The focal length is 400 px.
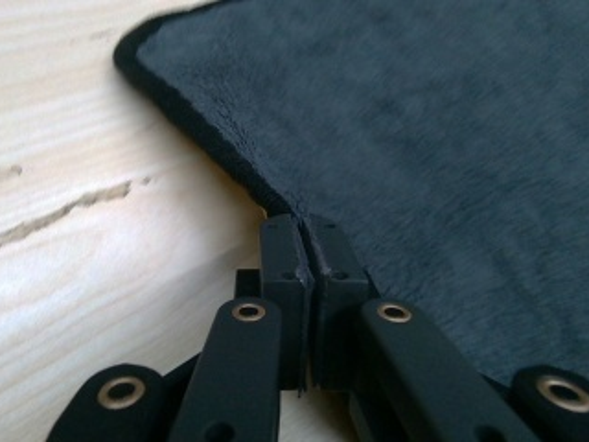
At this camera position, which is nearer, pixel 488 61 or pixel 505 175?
pixel 505 175

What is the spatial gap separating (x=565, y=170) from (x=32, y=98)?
0.227m

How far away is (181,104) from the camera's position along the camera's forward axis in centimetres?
14.7

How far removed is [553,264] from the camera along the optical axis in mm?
155

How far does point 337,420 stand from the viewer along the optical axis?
10.6 cm

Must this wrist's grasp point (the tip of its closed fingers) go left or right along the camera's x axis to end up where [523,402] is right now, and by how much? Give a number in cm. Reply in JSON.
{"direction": "right", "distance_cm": 3.2}

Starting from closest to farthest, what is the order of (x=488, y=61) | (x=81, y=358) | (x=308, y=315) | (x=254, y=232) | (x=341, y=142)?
(x=308, y=315)
(x=81, y=358)
(x=254, y=232)
(x=341, y=142)
(x=488, y=61)

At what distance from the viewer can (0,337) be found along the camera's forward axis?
0.102 metres

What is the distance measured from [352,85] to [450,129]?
0.048 m

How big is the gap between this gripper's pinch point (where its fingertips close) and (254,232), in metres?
0.022

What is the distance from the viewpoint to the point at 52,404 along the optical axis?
0.320 ft

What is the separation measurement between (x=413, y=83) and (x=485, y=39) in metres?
0.070

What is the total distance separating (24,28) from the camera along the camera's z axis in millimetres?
161

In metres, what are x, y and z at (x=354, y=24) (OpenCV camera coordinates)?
(0.030, -0.099, 0.204)

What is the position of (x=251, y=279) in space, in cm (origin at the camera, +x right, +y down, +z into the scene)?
(-1.0, 1.3, 9.2)

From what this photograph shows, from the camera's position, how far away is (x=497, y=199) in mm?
170

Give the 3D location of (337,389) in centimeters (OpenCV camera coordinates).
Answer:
(0.9, 3.5, 8.3)

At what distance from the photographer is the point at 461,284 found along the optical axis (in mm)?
134

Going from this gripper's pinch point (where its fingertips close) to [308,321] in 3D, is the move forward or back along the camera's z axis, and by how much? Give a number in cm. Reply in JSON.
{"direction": "back", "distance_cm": 3.1}

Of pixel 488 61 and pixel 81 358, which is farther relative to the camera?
pixel 488 61

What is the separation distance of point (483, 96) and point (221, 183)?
0.465 ft

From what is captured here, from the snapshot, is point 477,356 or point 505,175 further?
point 505,175

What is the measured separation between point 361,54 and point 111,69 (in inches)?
4.53

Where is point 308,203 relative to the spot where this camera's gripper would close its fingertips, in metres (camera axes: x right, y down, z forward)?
(0.004, -0.012, 0.022)

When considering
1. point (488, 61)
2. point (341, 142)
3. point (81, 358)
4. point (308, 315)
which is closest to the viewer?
point (308, 315)

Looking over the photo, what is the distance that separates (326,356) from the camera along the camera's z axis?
0.082 m

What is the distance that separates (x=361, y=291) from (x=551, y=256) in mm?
113
